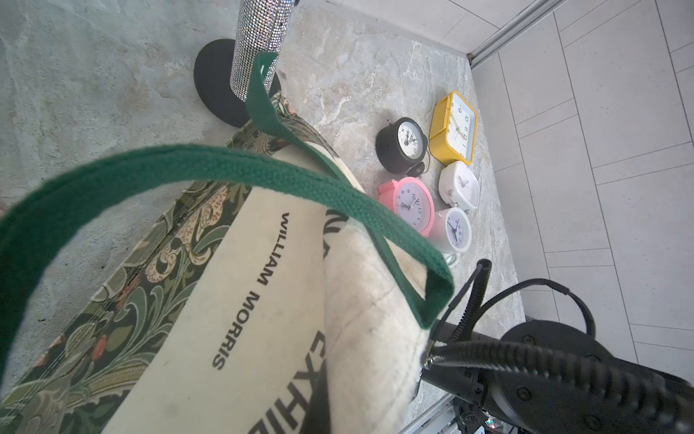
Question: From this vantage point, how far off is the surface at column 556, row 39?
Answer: It's 56.2 cm away.

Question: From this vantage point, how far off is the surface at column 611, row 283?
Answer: It's 53.1 cm away.

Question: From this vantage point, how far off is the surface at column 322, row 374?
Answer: It's 6.6 cm away.

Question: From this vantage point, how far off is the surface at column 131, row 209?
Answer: It's 25.9 cm away.

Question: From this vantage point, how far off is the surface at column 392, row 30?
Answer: It's 52.6 cm away.

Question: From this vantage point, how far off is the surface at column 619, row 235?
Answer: It's 51.3 cm away.

